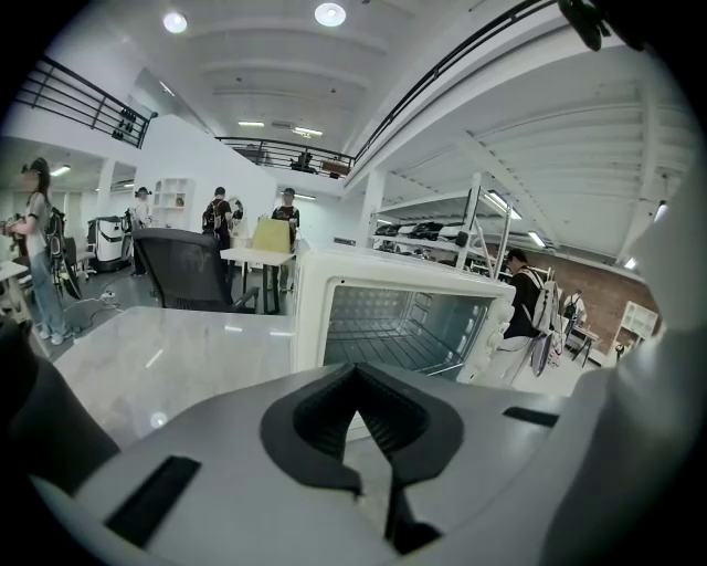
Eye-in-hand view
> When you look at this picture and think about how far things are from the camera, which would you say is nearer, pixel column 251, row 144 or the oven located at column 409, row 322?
oven located at column 409, row 322
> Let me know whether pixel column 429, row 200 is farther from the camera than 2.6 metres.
No
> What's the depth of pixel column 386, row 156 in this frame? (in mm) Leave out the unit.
2064
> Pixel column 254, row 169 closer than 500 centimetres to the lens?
Yes
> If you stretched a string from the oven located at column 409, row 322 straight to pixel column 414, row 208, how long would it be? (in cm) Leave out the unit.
172.2
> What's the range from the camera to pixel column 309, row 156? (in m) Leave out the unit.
4.132
